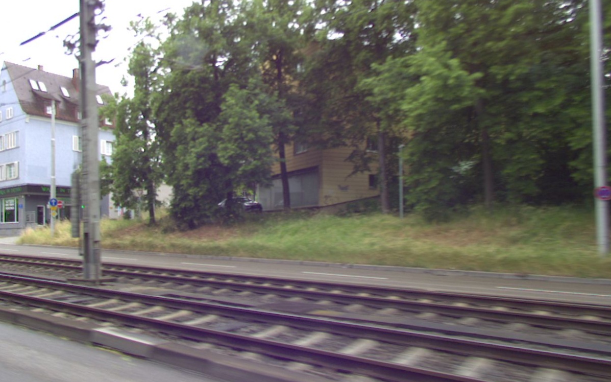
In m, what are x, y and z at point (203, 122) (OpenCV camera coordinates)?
(-5.76, -3.80, 28.52)

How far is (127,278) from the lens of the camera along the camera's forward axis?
43.4ft

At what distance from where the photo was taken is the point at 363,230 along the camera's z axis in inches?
918

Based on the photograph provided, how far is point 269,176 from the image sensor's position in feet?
88.9

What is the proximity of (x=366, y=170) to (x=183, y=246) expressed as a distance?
13.2m

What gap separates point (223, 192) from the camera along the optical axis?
2718cm

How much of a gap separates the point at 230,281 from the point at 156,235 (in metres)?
17.5

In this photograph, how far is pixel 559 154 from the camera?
2913 centimetres

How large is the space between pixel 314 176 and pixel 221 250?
44.4 ft

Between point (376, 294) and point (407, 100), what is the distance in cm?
1269

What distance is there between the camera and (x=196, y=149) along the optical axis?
26776 millimetres

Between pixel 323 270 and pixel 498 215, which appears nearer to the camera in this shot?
pixel 323 270

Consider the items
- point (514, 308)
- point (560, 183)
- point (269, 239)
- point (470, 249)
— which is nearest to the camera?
point (514, 308)

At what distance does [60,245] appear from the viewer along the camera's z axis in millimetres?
32059

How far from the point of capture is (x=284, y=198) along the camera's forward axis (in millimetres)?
39240

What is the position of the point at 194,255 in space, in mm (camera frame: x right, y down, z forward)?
(-5465, 3084, 24623)

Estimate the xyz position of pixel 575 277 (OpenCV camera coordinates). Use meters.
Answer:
(7.50, 2.40, 15.59)

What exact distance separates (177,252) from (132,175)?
7.74 meters

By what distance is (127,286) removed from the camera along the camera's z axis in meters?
11.2

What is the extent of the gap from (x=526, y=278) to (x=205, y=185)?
1601 cm

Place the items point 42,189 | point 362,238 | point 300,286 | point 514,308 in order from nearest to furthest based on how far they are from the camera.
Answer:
point 514,308 < point 300,286 < point 362,238 < point 42,189

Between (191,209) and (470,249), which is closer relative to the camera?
(470,249)

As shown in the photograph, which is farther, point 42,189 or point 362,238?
point 42,189
